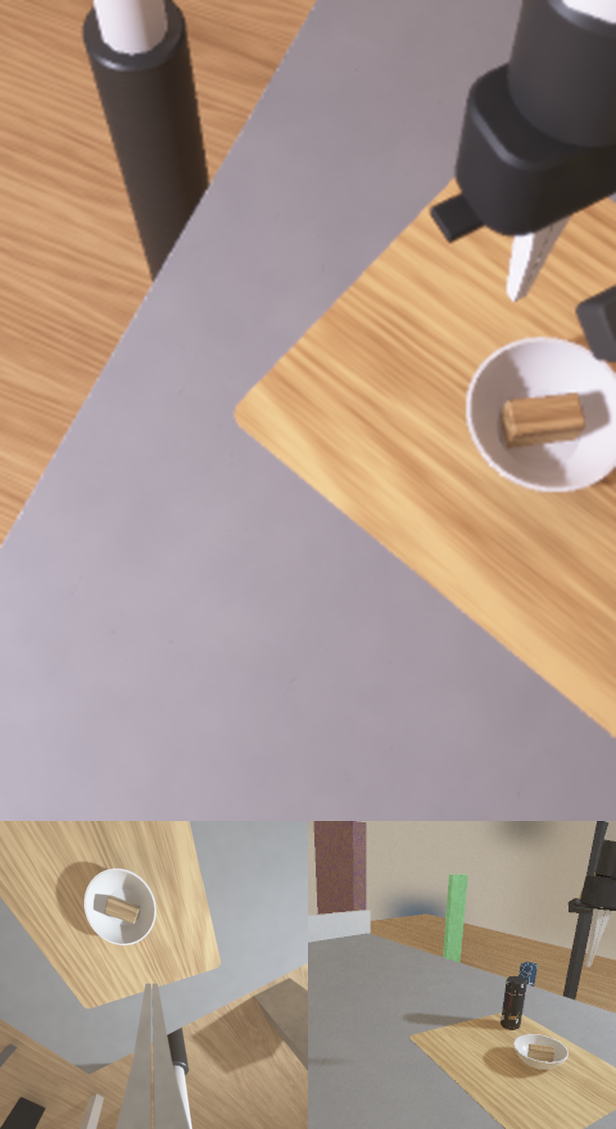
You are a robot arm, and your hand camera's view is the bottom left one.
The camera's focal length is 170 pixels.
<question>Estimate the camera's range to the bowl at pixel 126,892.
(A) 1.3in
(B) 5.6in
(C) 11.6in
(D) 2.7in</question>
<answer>C</answer>
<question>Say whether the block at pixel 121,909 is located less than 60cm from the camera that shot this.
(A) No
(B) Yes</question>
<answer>B</answer>
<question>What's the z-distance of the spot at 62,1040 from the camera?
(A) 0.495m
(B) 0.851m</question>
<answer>A</answer>
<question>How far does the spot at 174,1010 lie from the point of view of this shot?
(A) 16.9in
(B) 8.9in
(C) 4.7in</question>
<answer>A</answer>
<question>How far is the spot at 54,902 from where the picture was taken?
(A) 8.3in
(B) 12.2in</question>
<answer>B</answer>
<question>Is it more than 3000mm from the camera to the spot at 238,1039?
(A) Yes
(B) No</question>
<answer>B</answer>
